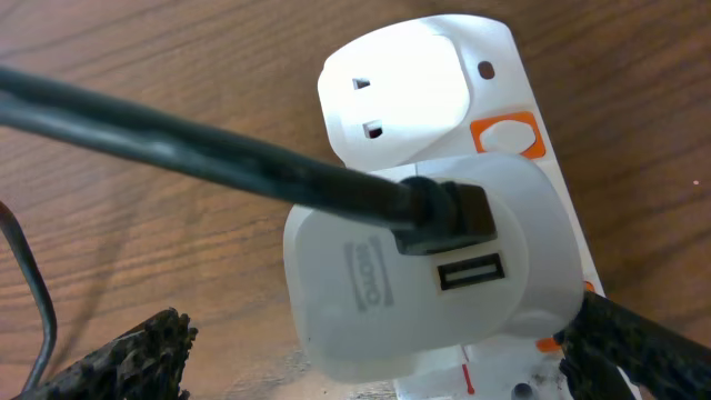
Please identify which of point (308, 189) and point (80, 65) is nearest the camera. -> point (308, 189)
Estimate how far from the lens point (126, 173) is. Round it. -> 7 inches
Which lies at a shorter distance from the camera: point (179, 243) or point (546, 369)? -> point (546, 369)
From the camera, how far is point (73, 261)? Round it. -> 7 inches
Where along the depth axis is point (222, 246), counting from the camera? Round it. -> 6 inches
